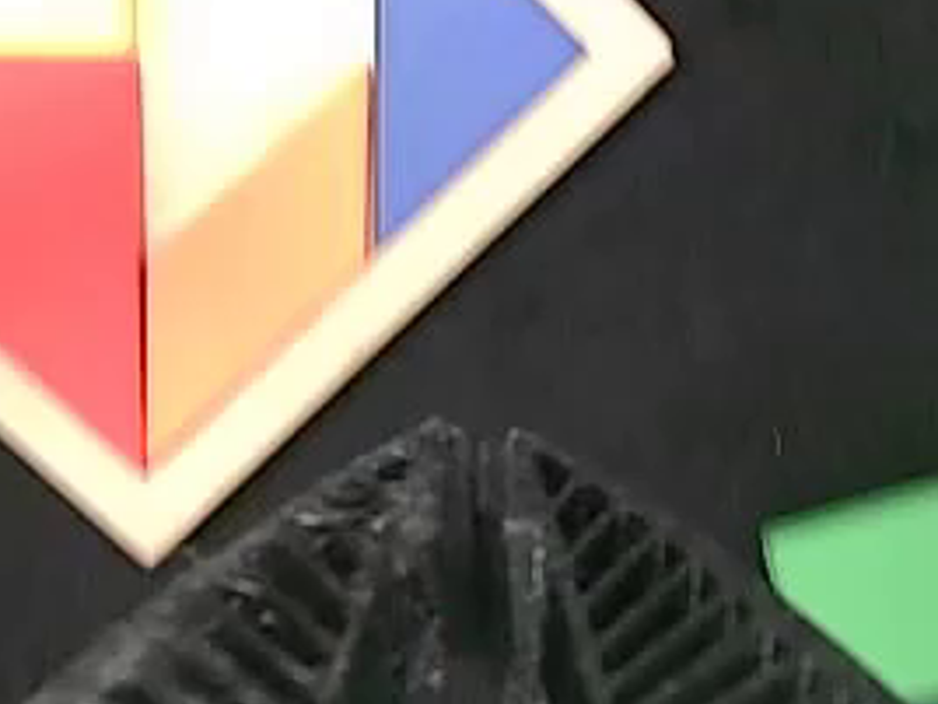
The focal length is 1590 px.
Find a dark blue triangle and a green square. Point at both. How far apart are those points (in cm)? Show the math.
Dark blue triangle: at (474, 50), depth ~ 26.4 cm
Green square: at (876, 569), depth ~ 27.6 cm
Difference in the image plane ~ 11.2 cm
Depth difference = 27.6 - 26.4 = 1.2 cm
Total distance = sqrt(difference in the image plane**2 + depth difference**2) = sqrt(11.2**2 + 1.2**2) = 11.3 cm
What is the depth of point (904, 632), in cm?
27.8
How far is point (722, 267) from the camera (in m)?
0.275
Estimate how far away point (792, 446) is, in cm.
28.1
